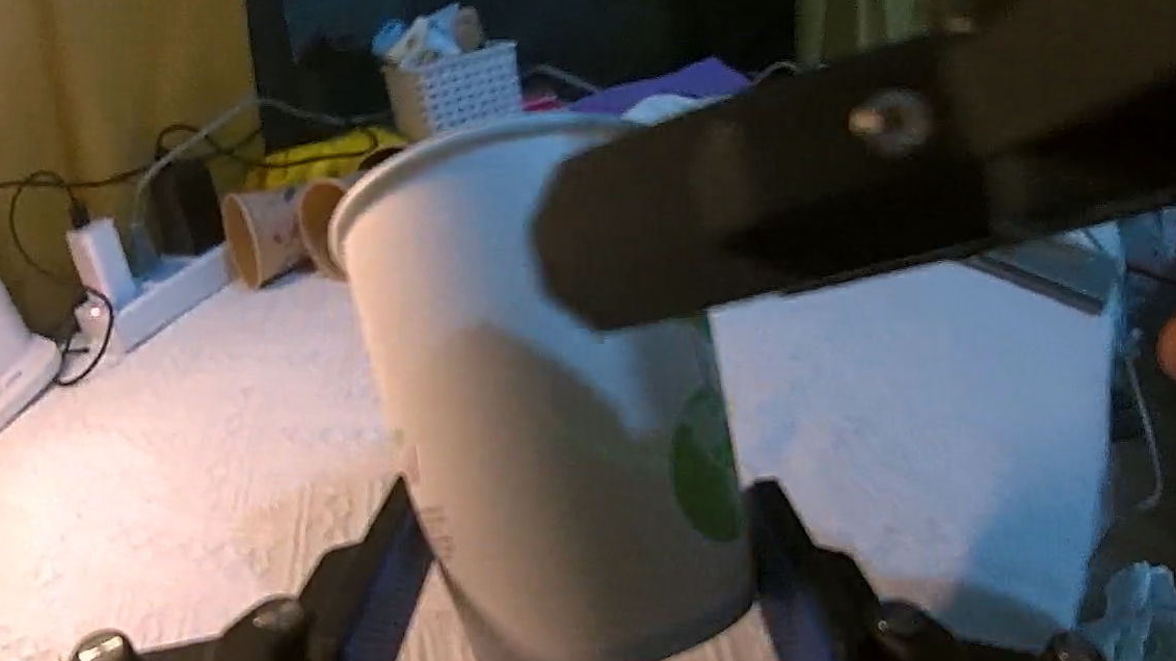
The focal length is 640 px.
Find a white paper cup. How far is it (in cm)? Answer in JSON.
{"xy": [567, 457], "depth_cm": 8.4}
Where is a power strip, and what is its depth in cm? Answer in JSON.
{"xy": [181, 284], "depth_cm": 39.7}
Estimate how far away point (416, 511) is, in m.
0.101
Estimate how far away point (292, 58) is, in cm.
52.2
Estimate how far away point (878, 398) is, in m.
0.252
